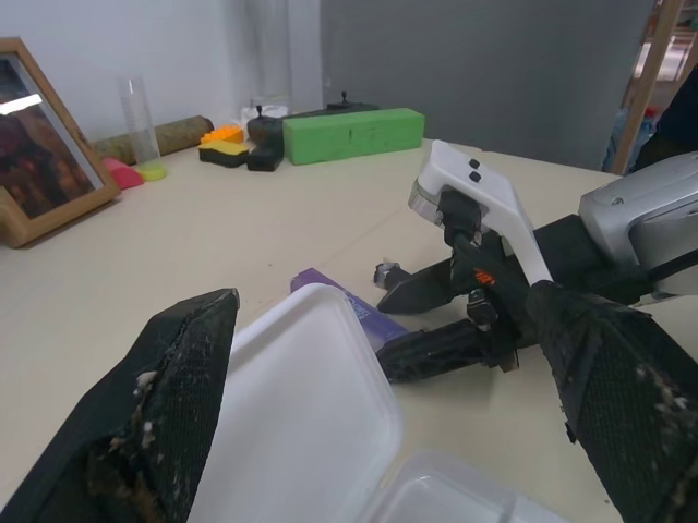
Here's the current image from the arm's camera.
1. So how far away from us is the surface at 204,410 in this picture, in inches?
3.1 in
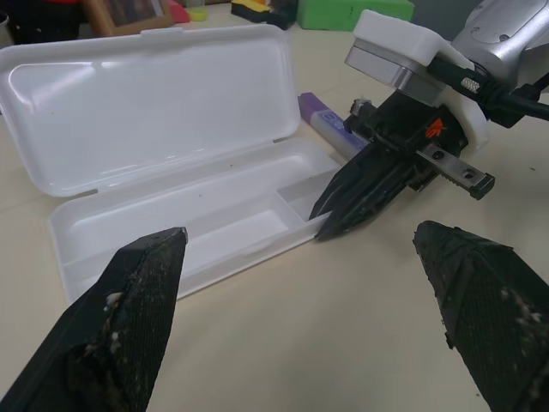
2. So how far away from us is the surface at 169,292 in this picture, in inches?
3.4 in
